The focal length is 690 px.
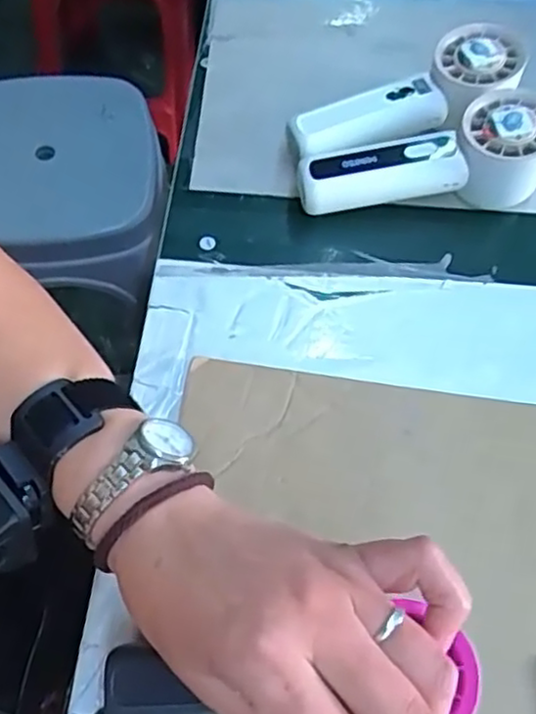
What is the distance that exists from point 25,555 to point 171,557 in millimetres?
81

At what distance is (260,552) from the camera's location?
260mm

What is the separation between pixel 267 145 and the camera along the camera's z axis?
1.652 ft

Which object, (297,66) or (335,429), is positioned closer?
(335,429)

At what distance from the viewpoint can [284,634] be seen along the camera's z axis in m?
0.23

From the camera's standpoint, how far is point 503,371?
0.43 meters

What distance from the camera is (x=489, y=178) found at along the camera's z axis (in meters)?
0.46

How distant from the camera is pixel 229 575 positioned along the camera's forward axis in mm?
248

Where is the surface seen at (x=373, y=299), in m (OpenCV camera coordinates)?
(0.065, -0.035, 0.450)

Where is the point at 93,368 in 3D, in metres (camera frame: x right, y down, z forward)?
(-0.085, 0.006, 0.327)

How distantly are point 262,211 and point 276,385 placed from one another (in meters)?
0.14

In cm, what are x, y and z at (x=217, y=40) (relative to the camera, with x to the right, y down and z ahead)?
(-4.2, -24.8, 55.7)

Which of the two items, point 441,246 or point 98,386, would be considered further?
point 441,246

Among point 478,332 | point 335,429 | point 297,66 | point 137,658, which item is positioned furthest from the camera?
point 297,66

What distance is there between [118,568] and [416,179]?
316 millimetres

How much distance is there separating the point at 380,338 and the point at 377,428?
6.1cm

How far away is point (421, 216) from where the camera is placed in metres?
0.48

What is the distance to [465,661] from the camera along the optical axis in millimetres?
294

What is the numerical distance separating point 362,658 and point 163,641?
78mm

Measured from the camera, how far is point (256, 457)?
392mm

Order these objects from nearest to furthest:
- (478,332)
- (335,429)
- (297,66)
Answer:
(335,429) < (478,332) < (297,66)

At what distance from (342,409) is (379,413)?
0.068ft

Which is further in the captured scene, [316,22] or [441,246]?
[316,22]
